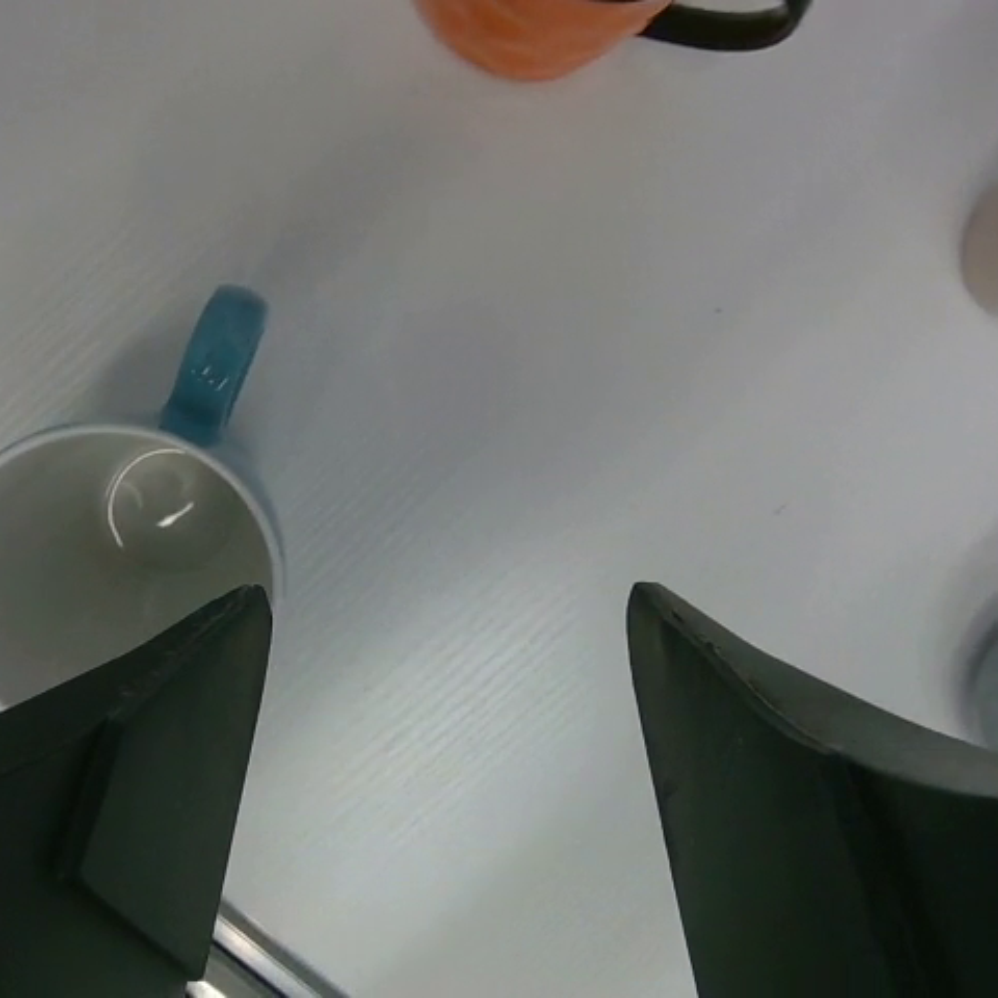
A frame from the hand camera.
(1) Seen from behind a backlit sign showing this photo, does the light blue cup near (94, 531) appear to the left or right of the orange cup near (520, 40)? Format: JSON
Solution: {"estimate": "right"}
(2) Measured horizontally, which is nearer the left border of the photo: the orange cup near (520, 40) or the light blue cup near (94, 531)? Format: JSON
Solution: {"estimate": "the light blue cup"}
